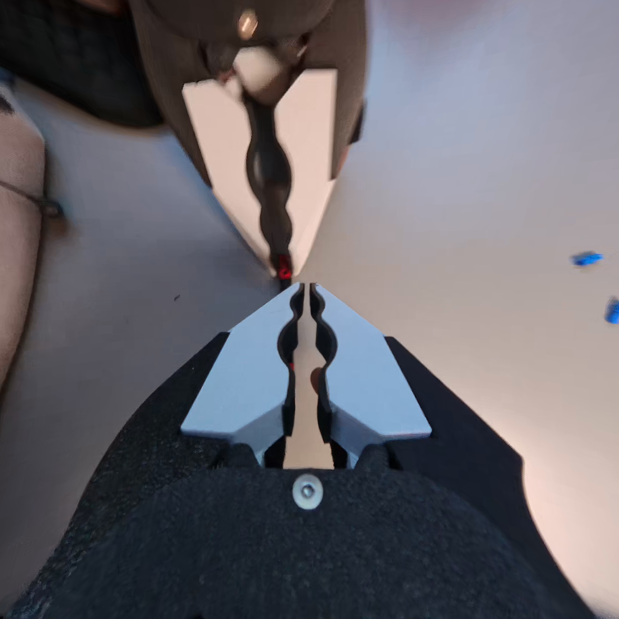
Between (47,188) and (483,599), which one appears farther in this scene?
(47,188)

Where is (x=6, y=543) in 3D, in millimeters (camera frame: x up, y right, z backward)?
(-157, -203, -175)

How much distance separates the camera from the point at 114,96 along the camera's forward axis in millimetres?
174

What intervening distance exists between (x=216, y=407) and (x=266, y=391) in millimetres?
14

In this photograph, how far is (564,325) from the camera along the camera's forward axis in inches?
6.97

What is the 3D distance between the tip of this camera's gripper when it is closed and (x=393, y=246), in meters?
0.072

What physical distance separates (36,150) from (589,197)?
1.246 ft

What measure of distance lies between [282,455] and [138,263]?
16.8 centimetres

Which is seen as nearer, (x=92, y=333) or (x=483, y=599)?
(x=483, y=599)

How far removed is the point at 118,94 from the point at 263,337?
0.205m

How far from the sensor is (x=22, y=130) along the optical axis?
165 mm

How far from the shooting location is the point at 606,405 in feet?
0.568

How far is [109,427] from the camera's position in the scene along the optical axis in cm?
17.9

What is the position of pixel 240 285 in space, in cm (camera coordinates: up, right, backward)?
(1.7, -4.9, -18.3)

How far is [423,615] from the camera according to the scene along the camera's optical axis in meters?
0.037

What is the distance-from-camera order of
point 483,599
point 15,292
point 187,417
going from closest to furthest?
1. point 483,599
2. point 187,417
3. point 15,292

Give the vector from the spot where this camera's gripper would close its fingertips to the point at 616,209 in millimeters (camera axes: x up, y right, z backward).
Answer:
(55, 213, -28)

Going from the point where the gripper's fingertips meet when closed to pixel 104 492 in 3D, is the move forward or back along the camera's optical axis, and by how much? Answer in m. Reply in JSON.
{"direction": "back", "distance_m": 0.100}

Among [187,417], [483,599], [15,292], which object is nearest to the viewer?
[483,599]

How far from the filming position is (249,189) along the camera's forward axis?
0.444ft

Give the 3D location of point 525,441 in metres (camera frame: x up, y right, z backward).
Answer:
(-0.088, 0.144, -0.173)

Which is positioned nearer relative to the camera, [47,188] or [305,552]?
[305,552]

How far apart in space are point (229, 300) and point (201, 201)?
0.243ft

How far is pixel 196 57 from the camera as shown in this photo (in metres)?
0.105

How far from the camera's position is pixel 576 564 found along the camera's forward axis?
167 millimetres

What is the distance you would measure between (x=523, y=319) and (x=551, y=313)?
0.019m

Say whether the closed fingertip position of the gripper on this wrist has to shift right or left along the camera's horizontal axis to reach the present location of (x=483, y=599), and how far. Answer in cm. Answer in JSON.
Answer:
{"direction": "right", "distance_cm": 2.5}
